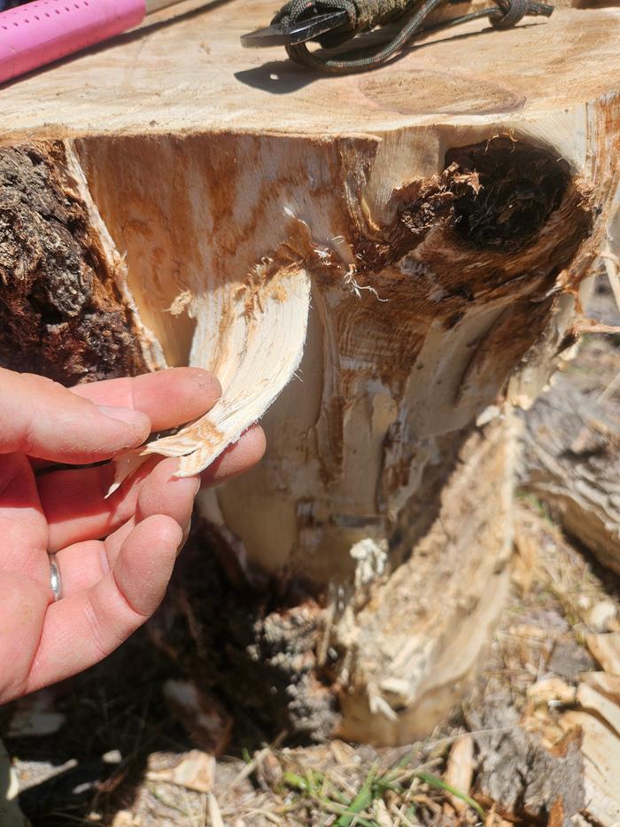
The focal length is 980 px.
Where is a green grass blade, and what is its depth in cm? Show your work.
Pixel: (450, 790)
Opposite edges: (418, 772), (484, 811)
Size in the image = sqrt((484 - 418)**2 + (811 - 772)**2) = 77 px
True size ~ 5.6 cm
Depth = focal length * true size / size in the image = 980 * 5.6 / 77 = 71.3 cm
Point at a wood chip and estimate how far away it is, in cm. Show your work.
Pixel: (461, 769)
Opposite edges: (457, 812), (463, 735)
Size in the image = sqrt((463 - 457)**2 + (812 - 735)**2) = 77 px
True size ~ 5.9 cm
Depth = focal length * true size / size in the image = 980 * 5.9 / 77 = 75.1 cm
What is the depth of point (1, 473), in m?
0.564
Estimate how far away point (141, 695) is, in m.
0.823
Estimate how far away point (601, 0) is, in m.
0.614
